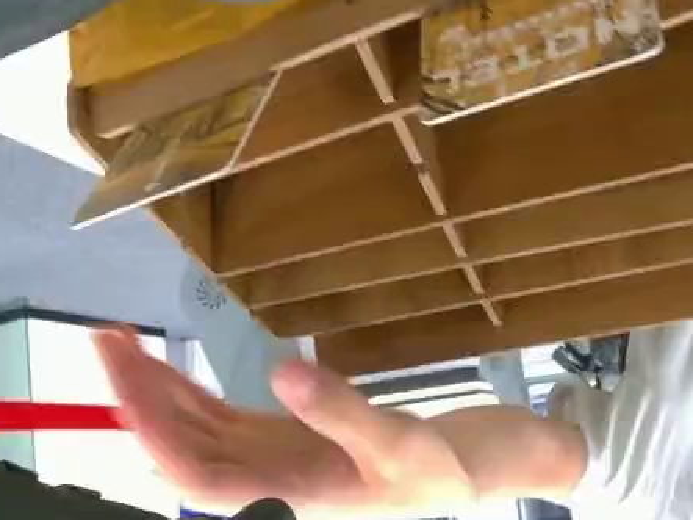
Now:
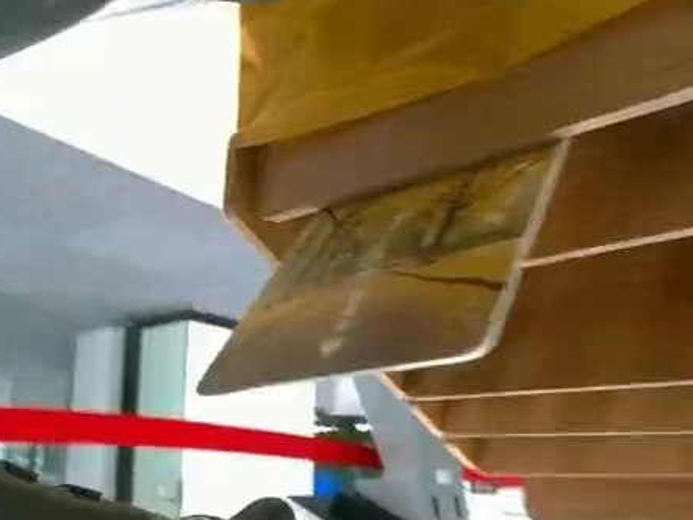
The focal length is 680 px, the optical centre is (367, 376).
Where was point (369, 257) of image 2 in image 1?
[171, 143]
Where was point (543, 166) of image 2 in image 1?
[268, 89]
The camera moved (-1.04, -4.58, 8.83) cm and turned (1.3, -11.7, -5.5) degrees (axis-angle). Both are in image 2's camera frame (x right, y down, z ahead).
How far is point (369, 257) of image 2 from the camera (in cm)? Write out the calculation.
Same point in image 1: (171, 143)
Lens distortion: small
Without the rotation = (171, 143) rotated by (-1.3, 11.7, 5.5) degrees = (337, 157)
Shift in y = 157 - 257 = -100 px
Pixels from centre = 157 - 376 = -219 px
Depth = (focal length * move down - pixels from centre * move ahead) / shift = (680 * (-4.58) - (-219) * 8.83) / (-100) = (-3114.4 - (-1933.77)) / (-100) = -1180.63 / (-100) = 11.8 cm
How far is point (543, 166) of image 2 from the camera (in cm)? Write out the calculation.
Same point in image 1: (268, 89)
Lens distortion: small
Without the rotation = (268, 89) rotated by (-1.3, 11.7, 5.5) degrees = (434, 107)
Shift in x = 434 - 543 = -109 px
Pixels from centre = 434 - 367 = 67 px
Depth = (focal length * move right - pixels from centre * move ahead) / shift = (680 * (-1.04) - 67 * 8.83) / (-109) = (-707.2 - 591.61) / (-109) = -1298.81 / (-109) = 11.9 cm
